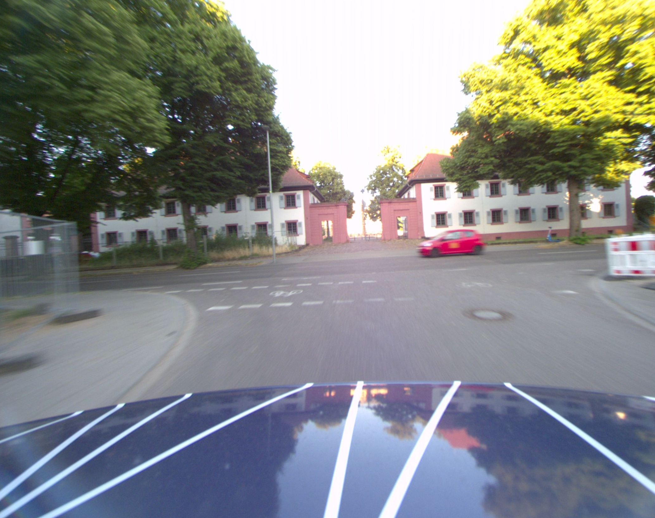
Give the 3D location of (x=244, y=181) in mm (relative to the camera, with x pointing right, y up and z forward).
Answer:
(-5990, 5810, 21785)

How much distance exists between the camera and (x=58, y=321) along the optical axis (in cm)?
640

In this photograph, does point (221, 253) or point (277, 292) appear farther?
point (221, 253)

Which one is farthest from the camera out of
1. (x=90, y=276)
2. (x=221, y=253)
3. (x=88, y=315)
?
(x=221, y=253)

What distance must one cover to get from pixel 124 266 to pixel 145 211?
4.71 m

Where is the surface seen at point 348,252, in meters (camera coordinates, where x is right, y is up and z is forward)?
(1.77, 0.57, 22.62)

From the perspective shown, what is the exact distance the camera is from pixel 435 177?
94.6ft

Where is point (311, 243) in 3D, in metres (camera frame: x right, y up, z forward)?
(-1.54, 1.75, 31.14)

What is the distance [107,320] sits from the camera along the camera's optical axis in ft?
23.3

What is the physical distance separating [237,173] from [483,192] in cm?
2458

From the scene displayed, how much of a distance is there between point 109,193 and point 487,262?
26364 mm

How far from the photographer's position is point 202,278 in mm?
14246

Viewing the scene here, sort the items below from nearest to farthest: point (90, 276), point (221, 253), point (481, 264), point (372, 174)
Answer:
point (481, 264), point (90, 276), point (221, 253), point (372, 174)

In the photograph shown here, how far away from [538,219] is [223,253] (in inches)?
1245

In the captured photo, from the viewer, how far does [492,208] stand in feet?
94.0

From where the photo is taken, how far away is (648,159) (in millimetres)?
18357

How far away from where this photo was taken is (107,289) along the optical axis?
44.3ft

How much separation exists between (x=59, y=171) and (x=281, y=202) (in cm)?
1684

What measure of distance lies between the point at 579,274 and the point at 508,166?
39.6 ft

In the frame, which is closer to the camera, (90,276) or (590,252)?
(590,252)

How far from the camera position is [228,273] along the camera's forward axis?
51.7ft

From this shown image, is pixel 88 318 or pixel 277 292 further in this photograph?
pixel 277 292

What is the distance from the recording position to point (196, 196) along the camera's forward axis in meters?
18.5
